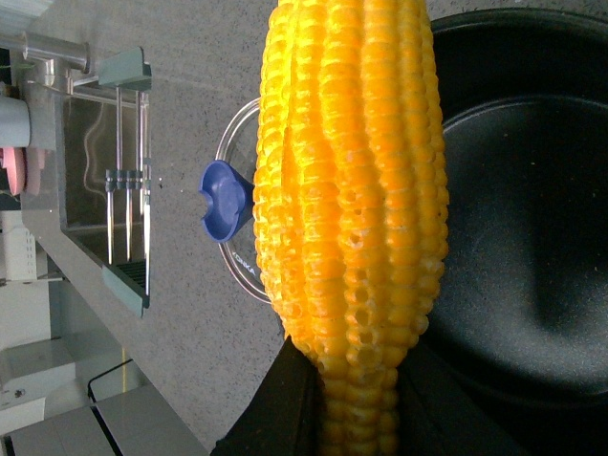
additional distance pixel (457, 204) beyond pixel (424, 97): 114 mm
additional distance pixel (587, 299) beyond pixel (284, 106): 75 mm
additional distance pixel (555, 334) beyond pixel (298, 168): 91 mm
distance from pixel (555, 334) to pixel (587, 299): 21 mm
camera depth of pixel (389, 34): 79 mm
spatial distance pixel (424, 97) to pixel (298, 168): 31 mm
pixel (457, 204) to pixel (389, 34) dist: 134 mm
